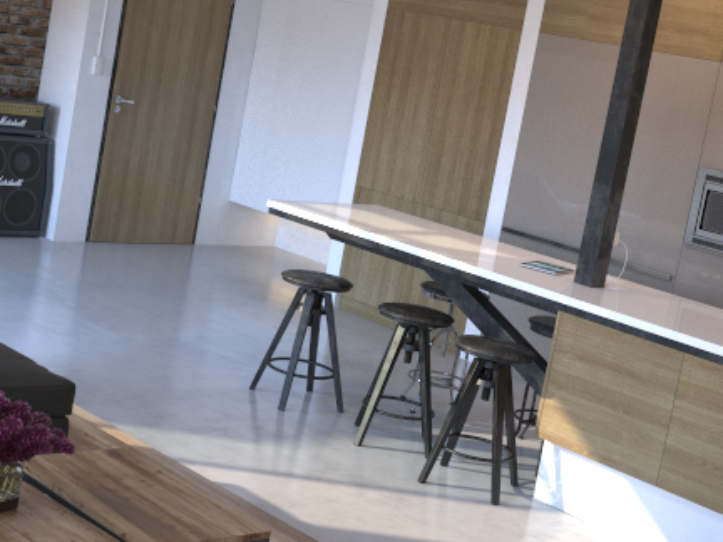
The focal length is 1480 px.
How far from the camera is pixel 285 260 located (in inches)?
444

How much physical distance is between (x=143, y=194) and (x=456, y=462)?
462 cm

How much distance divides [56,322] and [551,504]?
3.00 meters

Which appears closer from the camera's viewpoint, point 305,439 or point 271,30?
point 305,439

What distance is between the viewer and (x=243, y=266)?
420 inches

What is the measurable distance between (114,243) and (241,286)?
125 cm

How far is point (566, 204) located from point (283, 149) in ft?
9.99

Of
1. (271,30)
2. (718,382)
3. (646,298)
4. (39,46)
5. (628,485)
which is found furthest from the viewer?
(271,30)

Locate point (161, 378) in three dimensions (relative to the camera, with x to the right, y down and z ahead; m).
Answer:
(-0.98, 0.53, 7.29)

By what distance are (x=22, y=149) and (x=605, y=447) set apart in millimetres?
5383

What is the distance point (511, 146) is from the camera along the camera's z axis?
875cm

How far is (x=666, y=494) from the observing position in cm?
607

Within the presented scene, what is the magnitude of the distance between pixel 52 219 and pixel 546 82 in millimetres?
3738

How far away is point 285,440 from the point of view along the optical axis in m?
6.66

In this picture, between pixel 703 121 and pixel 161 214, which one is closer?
pixel 703 121

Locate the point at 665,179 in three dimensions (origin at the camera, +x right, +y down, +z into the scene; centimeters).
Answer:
(162, -49, 803)

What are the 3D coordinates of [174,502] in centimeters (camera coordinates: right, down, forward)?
(-50, 62, 397)

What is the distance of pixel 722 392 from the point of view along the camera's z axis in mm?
5803

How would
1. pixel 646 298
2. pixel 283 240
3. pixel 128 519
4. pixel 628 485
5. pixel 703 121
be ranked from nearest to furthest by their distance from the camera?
pixel 128 519, pixel 628 485, pixel 646 298, pixel 703 121, pixel 283 240

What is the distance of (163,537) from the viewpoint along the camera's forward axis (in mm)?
3710

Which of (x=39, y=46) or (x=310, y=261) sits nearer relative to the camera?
(x=39, y=46)

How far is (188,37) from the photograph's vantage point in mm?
10675

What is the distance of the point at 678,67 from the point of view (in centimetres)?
796
